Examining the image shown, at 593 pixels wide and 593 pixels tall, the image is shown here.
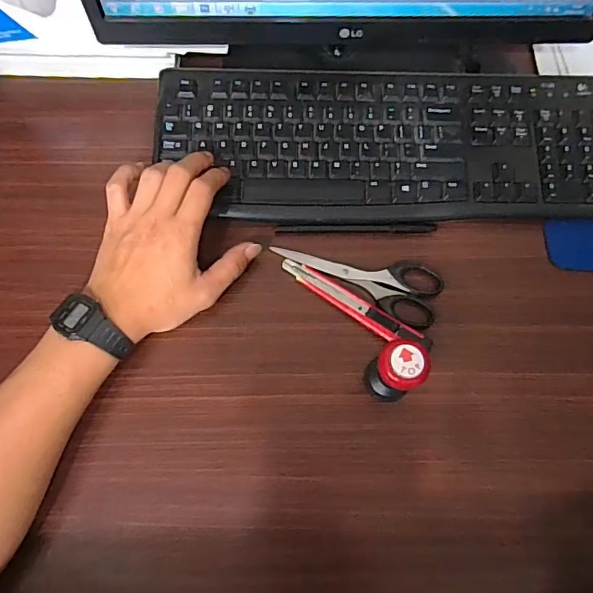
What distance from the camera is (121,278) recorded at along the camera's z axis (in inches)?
14.66

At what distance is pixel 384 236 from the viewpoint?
0.43 metres

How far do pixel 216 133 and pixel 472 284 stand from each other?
272mm

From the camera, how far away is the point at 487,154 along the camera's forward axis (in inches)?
17.63

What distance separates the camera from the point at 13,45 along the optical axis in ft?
1.48

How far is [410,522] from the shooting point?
1.200 feet

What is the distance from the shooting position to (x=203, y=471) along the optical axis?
37.9 cm

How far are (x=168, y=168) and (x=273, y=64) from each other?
0.20 meters

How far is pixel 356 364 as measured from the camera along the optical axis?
1.314 ft

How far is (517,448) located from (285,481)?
189 millimetres

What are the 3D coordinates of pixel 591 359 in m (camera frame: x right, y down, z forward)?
(0.252, 0.053, 0.406)

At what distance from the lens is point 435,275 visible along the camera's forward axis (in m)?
0.42

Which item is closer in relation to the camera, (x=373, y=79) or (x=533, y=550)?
(x=533, y=550)

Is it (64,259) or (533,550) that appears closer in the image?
(533,550)

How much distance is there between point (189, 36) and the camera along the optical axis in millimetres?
424

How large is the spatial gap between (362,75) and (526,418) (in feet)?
1.14

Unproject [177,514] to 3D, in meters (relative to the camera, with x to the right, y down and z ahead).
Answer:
(-0.093, 0.169, 0.370)

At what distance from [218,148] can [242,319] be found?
0.529 ft

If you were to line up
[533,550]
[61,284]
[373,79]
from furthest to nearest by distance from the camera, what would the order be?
[373,79]
[61,284]
[533,550]

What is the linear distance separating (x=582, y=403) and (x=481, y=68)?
35.3 cm

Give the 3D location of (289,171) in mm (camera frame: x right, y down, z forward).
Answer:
(-7, -116, 439)

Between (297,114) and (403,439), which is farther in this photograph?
(297,114)

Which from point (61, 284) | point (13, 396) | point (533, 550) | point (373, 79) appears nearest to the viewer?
point (13, 396)
